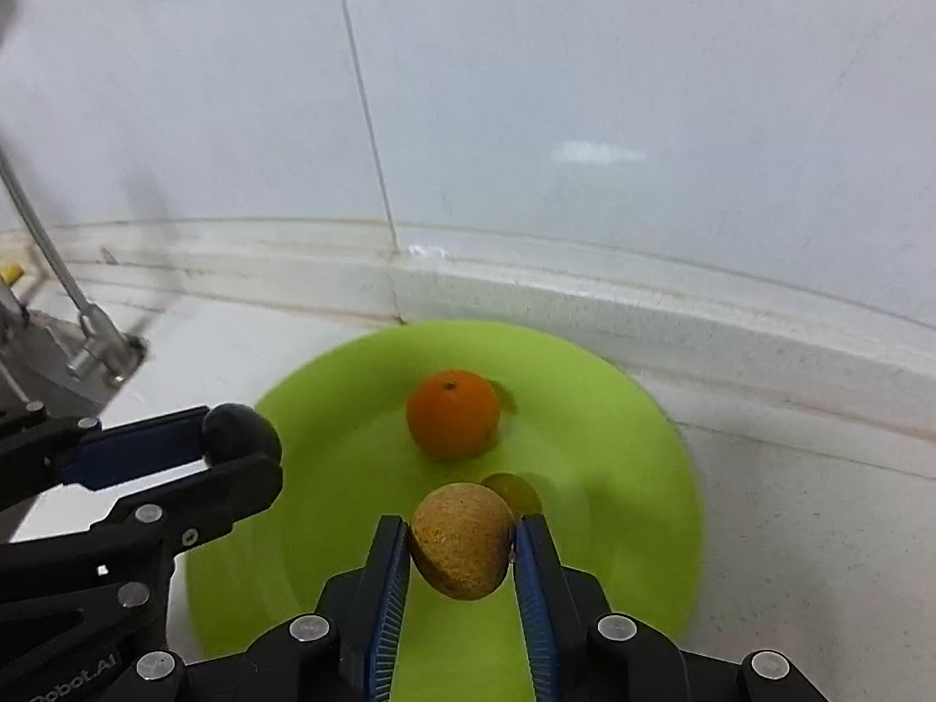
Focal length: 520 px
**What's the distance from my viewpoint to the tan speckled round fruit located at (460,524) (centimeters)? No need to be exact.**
Approximately 11 centimeters.

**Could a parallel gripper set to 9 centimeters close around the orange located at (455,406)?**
Yes.

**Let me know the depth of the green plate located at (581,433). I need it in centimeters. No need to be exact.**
Approximately 23 centimeters.

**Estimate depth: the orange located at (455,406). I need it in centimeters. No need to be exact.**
Approximately 22 centimeters.

